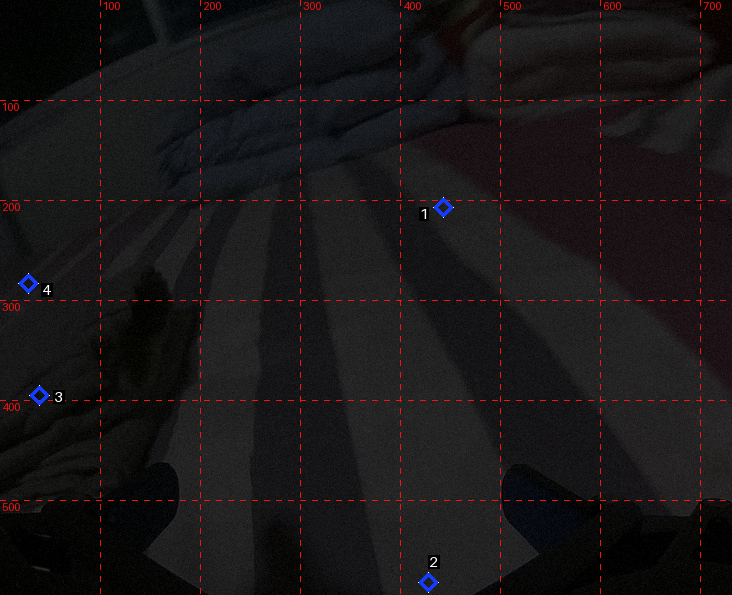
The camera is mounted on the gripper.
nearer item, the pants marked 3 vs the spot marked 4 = pants marked 3
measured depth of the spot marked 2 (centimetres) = 14
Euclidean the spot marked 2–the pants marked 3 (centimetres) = 23
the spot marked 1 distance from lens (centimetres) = 45
